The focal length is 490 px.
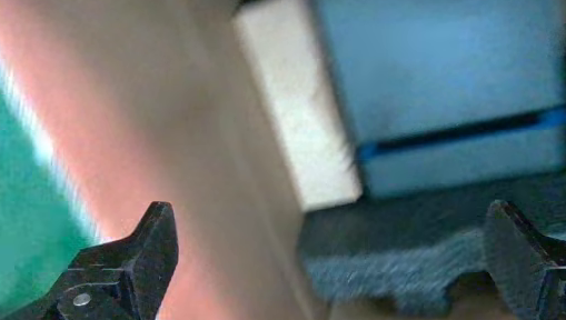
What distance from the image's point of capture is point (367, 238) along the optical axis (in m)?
0.389

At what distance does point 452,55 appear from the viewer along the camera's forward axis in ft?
1.251

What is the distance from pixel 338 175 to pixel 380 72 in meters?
0.100

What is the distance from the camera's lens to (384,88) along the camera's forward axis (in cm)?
40.4

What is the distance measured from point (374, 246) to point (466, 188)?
9.0 centimetres

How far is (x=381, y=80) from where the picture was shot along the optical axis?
15.83 inches

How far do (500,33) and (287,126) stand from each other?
0.614ft

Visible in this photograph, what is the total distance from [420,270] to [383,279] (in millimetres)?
32

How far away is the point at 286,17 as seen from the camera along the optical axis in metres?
0.407

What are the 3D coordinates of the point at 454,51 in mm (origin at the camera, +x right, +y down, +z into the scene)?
(134, -84, 380)

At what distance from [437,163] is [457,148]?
2.0cm

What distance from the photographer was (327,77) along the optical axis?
1.383ft

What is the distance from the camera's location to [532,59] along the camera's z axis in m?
0.370

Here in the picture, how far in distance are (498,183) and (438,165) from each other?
0.161 feet

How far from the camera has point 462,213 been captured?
0.366m

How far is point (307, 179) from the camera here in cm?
45.0

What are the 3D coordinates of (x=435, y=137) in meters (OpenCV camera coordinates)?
(0.129, -0.019, 0.408)

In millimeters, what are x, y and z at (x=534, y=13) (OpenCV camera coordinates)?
(185, -108, 358)
